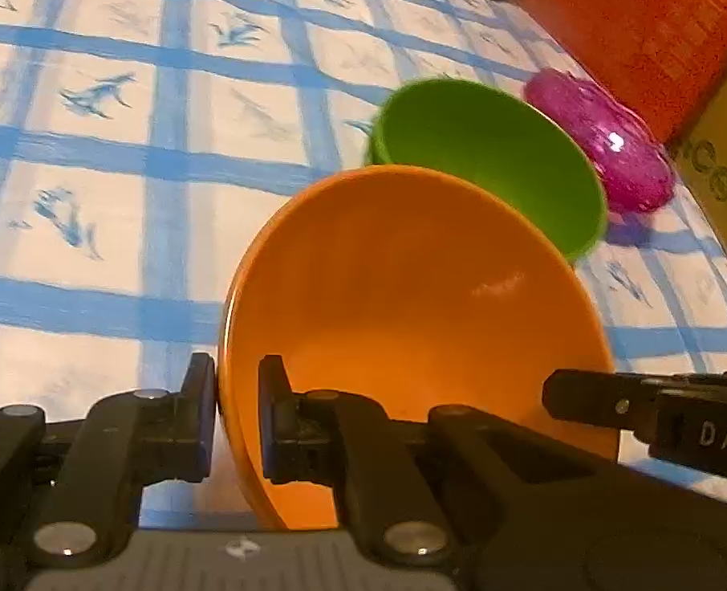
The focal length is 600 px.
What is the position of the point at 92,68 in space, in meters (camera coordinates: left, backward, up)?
(0.193, -0.378, 0.163)

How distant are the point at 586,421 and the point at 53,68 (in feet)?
1.304

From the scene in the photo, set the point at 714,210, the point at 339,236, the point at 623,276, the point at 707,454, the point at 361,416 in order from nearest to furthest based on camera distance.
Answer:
the point at 361,416 → the point at 707,454 → the point at 339,236 → the point at 623,276 → the point at 714,210

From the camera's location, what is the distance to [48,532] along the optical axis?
0.192ft

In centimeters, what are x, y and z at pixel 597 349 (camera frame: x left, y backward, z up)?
(-8.5, -20.5, -2.1)

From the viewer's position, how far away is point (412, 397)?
9.17 inches

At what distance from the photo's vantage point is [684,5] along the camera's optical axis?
0.602 m

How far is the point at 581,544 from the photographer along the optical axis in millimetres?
64

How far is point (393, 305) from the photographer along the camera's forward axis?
0.231 m

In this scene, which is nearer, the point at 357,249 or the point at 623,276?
the point at 357,249

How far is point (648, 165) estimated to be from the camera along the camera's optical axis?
555mm

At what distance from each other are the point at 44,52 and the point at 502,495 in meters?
0.434

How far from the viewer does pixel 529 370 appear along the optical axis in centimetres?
22.2

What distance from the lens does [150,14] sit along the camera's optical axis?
443mm

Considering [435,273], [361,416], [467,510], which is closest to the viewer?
[467,510]

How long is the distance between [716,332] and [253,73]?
0.490 meters

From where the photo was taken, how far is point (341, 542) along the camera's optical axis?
0.065 metres

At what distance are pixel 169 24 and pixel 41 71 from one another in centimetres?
13.2

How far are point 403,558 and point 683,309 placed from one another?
1.750 feet

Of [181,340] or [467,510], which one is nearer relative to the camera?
[467,510]

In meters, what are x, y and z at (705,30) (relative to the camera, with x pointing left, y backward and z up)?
(-0.436, -0.592, 0.294)

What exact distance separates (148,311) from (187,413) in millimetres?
207

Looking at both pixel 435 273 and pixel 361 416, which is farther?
pixel 435 273
